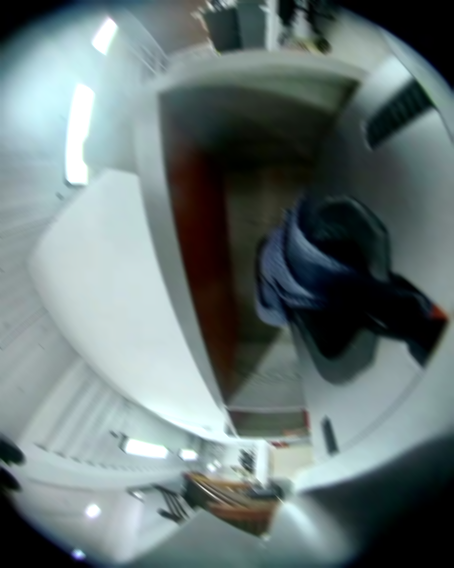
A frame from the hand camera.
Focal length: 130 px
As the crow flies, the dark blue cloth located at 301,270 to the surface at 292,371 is sixteen centimetres.
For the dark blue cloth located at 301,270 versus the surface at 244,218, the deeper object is the surface at 244,218.
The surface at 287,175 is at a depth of twelve centimetres.
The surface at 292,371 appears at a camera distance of sixteen centimetres.
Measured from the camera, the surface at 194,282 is six centimetres away.
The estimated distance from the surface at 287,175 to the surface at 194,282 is seventeen centimetres.
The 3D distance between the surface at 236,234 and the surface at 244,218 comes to two centimetres.
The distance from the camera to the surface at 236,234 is seventeen centimetres.
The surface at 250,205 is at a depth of fifteen centimetres.
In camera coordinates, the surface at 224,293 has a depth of fourteen centimetres.
